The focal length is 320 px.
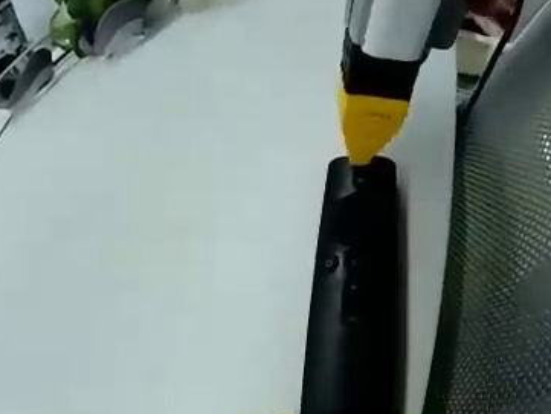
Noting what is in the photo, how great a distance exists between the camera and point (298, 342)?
0.134 metres

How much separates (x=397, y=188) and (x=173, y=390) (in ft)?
0.514

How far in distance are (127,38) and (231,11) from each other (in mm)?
176

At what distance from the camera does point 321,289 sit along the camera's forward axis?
0.116 m

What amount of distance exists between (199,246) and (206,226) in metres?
0.013

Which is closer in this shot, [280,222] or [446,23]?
[446,23]

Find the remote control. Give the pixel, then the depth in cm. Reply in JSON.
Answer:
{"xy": [350, 312], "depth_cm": 10.6}

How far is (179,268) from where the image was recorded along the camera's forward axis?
0.172m

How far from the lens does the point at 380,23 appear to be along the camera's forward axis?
86 millimetres

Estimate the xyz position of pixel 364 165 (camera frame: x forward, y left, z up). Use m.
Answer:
(0.143, -0.040, 0.019)

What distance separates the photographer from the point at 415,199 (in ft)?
0.525

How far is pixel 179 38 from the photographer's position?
393 mm

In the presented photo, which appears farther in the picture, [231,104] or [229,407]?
[231,104]

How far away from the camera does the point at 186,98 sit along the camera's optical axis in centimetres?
27.8

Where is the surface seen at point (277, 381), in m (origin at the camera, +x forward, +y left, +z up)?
(0.126, 0.002, -0.074)

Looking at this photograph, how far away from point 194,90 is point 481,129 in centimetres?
24.0

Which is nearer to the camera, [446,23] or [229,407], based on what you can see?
[446,23]

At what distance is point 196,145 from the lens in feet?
0.758

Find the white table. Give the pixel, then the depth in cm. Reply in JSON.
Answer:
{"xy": [138, 266], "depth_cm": 18.0}
